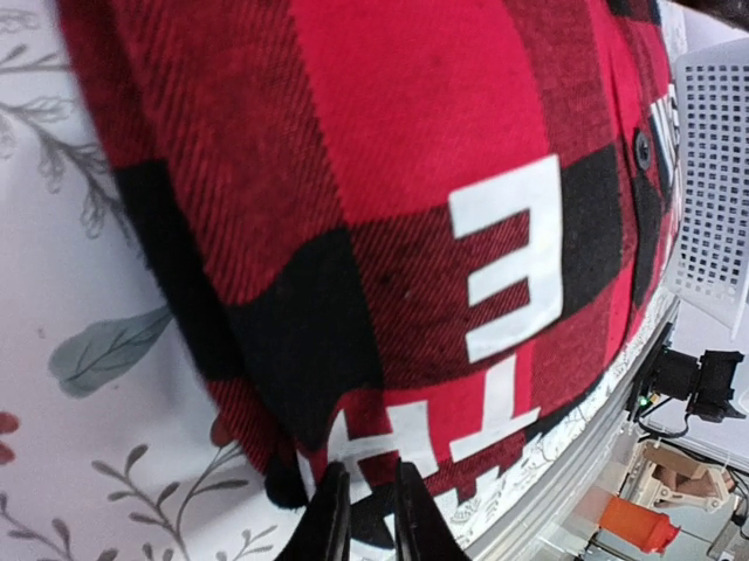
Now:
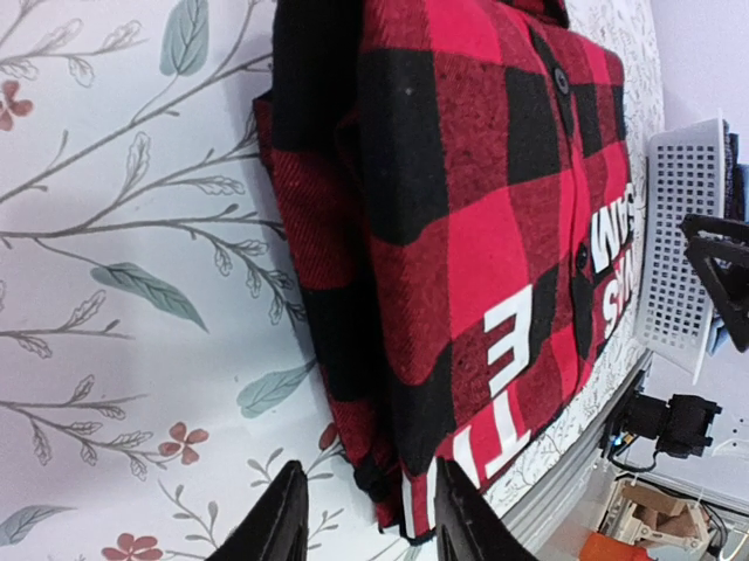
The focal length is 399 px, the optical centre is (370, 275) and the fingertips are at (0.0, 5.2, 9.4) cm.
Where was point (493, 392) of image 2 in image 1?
[477, 352]
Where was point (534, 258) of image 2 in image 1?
[568, 115]
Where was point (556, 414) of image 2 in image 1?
[590, 387]
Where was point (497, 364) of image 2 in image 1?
[491, 305]
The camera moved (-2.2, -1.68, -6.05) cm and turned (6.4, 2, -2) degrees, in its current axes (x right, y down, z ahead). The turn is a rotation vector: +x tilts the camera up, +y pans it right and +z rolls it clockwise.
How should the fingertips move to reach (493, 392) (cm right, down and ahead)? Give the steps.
Match in image 1: (477, 352)
Lens distortion: too large to triangulate
Estimated depth ≈ 13.6 cm
Right of the camera ≈ 4.4 cm
Down from the camera ≈ 4.2 cm
Offset = (right, down, depth) − fingertips = (4.4, 4.2, 13.6) − (0.0, 5.2, 9.4) = (4.4, -1.0, 4.2) cm
If I closed now, would that point be between the fingertips? no
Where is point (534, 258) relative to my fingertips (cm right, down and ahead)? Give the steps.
Match in image 1: (568, 115)
Lens distortion: too large to triangulate
Estimated depth ≈ 13.5 cm
Right of the camera ≈ 5.9 cm
Down from the camera ≈ -0.6 cm
Offset = (right, down, depth) − fingertips = (5.9, -0.6, 13.5) − (0.0, 5.2, 9.4) = (5.9, -5.8, 4.1) cm
If I closed now, would that point be between the fingertips? no
